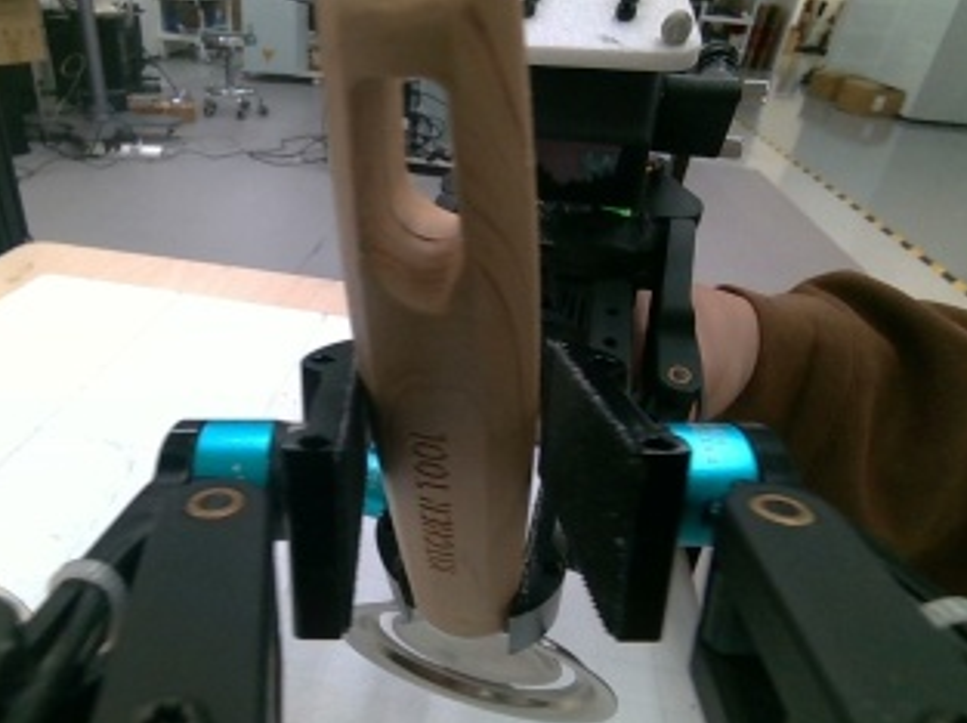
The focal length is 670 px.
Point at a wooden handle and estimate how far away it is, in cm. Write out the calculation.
Position in the image: (440, 267)
Opposite edges: (354, 319), (535, 303)
Size in pixels = √((535 − 354)² + (319 − 303)²) = 182 px
Actual size ≈ 2.3 cm
Distance = focal length × actual size / size in pixels = 670 × 2.3 / 182 = 8.5 cm
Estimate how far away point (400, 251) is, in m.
0.080
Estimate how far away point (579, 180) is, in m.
0.167
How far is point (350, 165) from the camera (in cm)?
7.7
